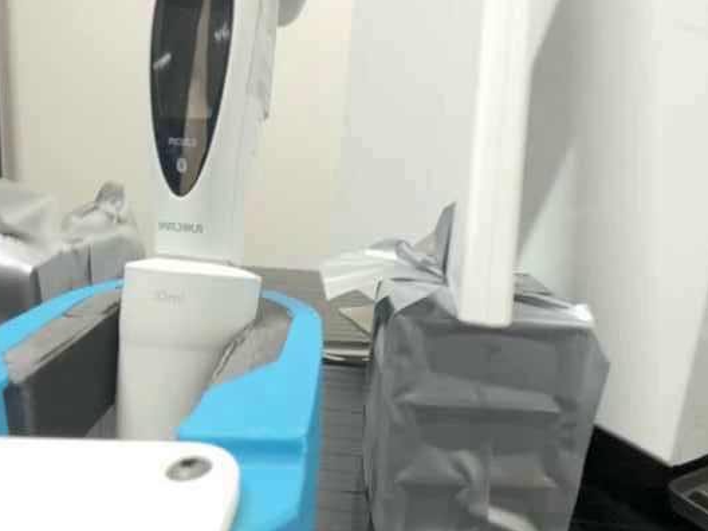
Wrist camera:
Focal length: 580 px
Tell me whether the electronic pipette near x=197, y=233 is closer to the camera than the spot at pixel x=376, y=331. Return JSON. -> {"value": true}
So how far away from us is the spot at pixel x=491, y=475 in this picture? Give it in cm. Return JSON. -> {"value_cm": 25.7}
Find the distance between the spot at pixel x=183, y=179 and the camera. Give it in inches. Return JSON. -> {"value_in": 4.5}
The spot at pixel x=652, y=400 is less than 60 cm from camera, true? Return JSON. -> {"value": true}
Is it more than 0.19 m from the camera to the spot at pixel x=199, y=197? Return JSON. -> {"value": false}
